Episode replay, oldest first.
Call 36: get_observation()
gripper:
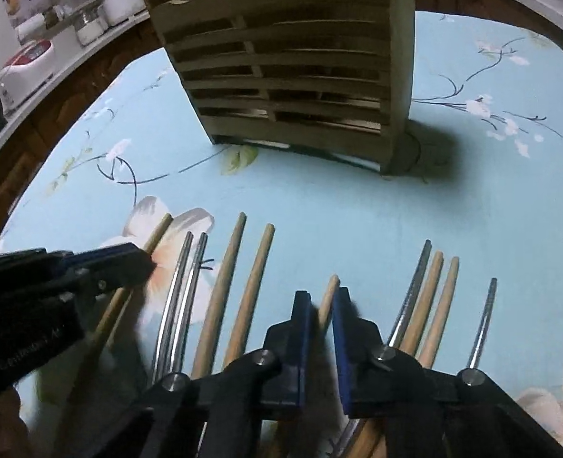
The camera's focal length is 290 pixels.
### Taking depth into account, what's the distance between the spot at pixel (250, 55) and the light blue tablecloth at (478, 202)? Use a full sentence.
The 3D distance between the spot at pixel (250, 55) and the light blue tablecloth at (478, 202) comes to 14.6 centimetres.

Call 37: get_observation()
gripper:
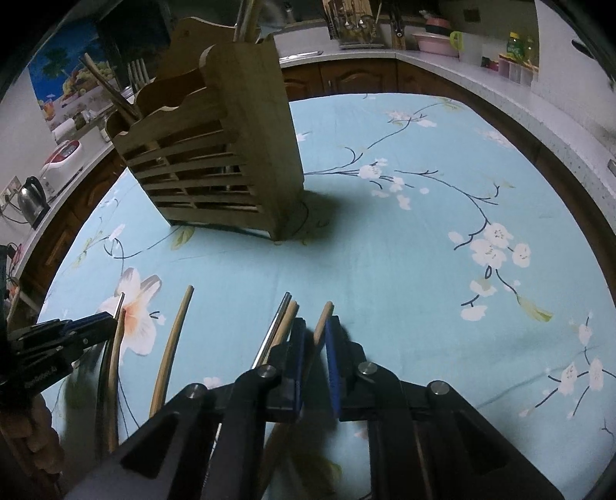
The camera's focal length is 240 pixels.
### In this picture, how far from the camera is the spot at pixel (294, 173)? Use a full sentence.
Measured from the camera, the spot at pixel (294, 173) is 17.6 centimetres away.

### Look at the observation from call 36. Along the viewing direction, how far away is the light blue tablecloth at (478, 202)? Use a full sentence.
From where the picture was taken, the light blue tablecloth at (478, 202) is about 13.2 centimetres away.

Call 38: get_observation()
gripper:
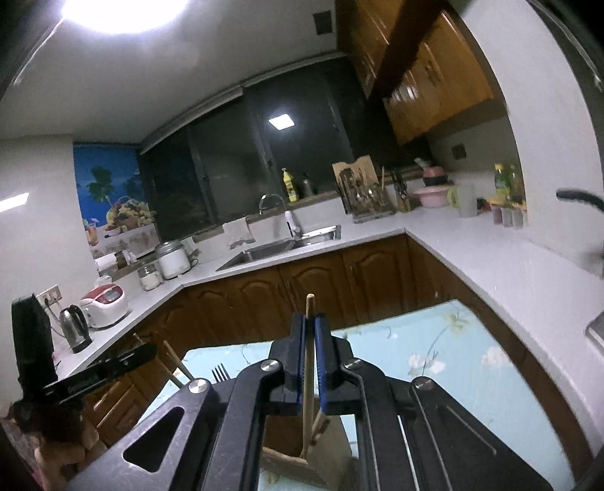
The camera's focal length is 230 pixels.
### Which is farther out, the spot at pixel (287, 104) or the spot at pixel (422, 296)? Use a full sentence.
Checking the spot at pixel (287, 104) against the spot at pixel (422, 296), the farther from the camera turns out to be the spot at pixel (287, 104).

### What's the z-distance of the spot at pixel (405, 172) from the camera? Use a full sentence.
The depth of the spot at pixel (405, 172) is 151.1 centimetres.

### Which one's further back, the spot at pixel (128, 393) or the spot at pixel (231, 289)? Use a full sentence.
Of the two, the spot at pixel (128, 393) and the spot at pixel (231, 289), the farther is the spot at pixel (231, 289).

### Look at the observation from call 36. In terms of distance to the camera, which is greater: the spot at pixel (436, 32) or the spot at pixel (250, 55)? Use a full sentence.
Seen from the camera, of the spot at pixel (436, 32) and the spot at pixel (250, 55) the further one is the spot at pixel (436, 32).

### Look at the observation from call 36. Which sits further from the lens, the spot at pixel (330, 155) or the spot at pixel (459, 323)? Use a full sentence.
Of the spot at pixel (459, 323) and the spot at pixel (330, 155), the one sitting further away is the spot at pixel (330, 155).

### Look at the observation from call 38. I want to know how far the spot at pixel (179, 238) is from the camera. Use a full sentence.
The range from the camera to the spot at pixel (179, 238) is 209.7 centimetres.

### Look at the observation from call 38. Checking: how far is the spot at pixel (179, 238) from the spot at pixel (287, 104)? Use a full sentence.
The spot at pixel (179, 238) and the spot at pixel (287, 104) are 163.3 centimetres apart.

